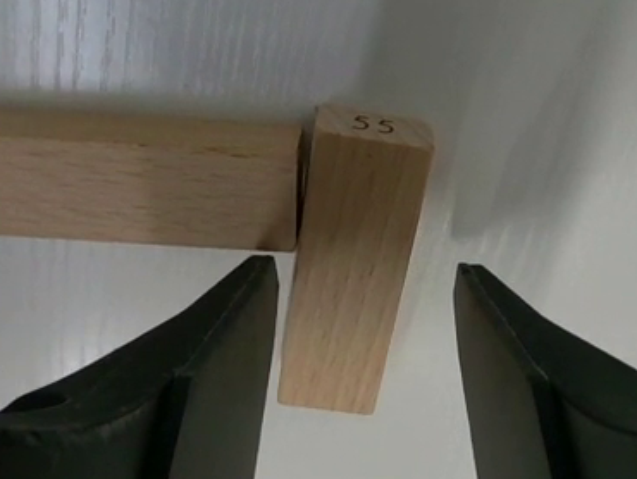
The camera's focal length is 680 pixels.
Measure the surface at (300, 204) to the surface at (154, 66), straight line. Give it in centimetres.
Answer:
approx 4 centimetres
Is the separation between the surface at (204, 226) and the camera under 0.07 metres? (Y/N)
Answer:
N
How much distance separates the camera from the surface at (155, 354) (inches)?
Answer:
4 inches from the camera.
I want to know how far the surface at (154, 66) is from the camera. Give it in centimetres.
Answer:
14 centimetres from the camera.
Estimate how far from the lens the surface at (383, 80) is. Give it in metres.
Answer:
Roughly 0.14 metres.
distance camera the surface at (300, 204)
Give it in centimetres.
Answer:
Its depth is about 15 centimetres.
